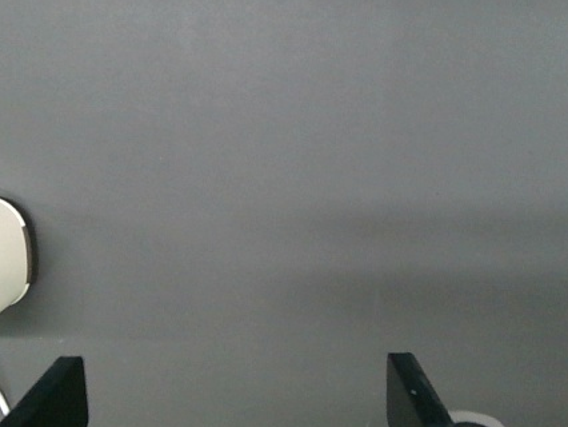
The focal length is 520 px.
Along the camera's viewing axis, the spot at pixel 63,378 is 14 cm out.
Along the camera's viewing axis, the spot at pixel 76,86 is 56 cm out.
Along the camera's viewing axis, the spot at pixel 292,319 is 61 cm out.
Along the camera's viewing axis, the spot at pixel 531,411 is 63 cm out.
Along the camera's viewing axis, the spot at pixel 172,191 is 58 cm out.
